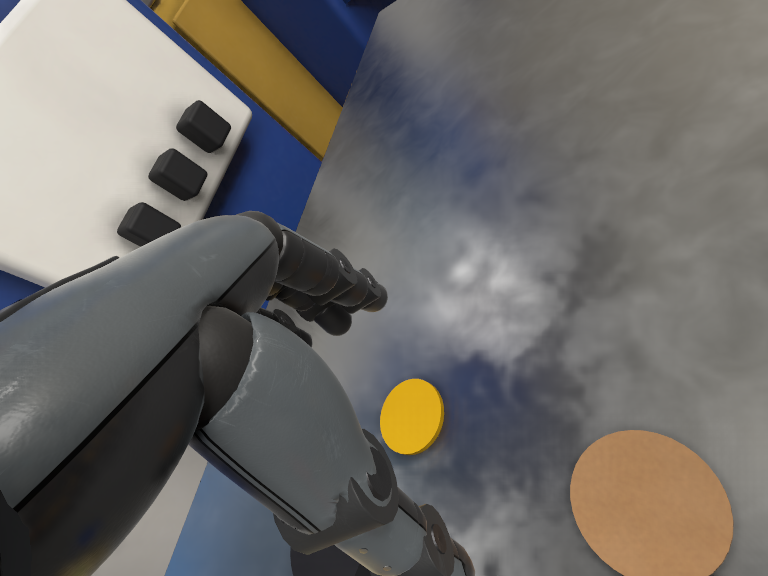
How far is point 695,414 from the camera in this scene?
31.5 centimetres

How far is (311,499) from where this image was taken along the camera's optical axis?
9.1cm

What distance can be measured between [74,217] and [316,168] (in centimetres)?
63.9

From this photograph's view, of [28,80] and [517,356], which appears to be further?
[28,80]

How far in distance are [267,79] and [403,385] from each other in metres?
1.493

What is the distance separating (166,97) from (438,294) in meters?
0.690

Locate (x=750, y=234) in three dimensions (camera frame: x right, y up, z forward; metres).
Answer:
(0.292, 0.043, 0.345)

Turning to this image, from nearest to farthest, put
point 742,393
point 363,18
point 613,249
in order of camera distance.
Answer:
point 742,393 → point 613,249 → point 363,18

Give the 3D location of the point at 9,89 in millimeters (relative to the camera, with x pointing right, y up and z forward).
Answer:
(-570, 302, 660)

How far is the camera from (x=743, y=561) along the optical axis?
26.7 cm

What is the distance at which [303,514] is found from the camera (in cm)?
9.2

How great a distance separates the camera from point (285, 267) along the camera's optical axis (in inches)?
5.61

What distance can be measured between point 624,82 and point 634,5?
0.430 feet

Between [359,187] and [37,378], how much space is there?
2.378ft

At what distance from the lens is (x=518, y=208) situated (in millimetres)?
508

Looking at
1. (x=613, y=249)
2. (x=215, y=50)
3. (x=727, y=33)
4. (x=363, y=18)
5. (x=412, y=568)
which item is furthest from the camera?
(x=363, y=18)

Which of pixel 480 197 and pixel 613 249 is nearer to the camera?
pixel 613 249

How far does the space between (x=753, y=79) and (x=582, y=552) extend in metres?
0.442

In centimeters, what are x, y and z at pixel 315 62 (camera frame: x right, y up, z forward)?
(-27.0, 89.0, 171.0)

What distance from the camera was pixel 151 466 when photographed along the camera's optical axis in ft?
0.206

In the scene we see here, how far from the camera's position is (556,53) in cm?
59.0

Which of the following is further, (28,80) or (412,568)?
(28,80)

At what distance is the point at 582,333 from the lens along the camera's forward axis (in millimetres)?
394
